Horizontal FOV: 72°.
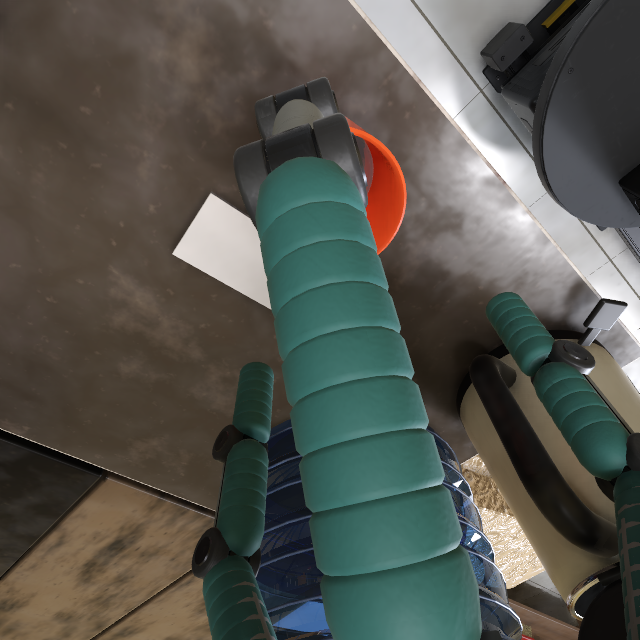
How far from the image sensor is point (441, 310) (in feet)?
1.281

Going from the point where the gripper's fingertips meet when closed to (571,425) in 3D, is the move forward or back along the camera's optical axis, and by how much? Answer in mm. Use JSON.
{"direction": "back", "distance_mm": 41}

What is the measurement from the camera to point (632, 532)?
105mm

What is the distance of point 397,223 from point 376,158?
0.049m

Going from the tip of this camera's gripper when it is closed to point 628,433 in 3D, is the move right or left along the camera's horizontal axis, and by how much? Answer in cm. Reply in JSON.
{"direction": "right", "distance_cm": 7.5}

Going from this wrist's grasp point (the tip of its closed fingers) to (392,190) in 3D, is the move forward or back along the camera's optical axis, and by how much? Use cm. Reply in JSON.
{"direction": "forward", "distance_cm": 7.6}

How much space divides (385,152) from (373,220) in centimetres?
5.6

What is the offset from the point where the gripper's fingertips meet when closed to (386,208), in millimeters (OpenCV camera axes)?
(25, -53, 87)

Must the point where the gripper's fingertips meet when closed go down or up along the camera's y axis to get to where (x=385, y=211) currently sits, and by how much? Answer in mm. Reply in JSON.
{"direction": "up", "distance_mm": 52}

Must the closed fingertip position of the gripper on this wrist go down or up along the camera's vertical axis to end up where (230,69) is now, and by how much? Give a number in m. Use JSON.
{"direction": "up", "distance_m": 0.141}

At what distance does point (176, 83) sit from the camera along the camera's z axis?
0.890 feet

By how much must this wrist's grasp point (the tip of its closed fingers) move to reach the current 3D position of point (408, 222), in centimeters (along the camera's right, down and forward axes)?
(5.3, -6.2, 16.2)

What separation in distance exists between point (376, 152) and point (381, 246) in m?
0.055

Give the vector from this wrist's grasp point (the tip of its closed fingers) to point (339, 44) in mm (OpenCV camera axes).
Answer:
(-3, -153, 90)

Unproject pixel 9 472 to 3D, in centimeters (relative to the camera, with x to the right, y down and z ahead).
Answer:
(-34.7, 17.0, 48.7)

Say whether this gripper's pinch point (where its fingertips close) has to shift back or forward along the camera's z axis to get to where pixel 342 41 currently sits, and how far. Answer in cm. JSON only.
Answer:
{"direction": "forward", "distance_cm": 8.9}

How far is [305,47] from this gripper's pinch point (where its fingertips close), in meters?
0.178

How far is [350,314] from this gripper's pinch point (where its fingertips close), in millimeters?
127

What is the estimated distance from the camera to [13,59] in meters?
0.258

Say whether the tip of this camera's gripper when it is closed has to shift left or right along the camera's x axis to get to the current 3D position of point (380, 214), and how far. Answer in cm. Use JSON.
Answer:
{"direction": "right", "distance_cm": 2.2}
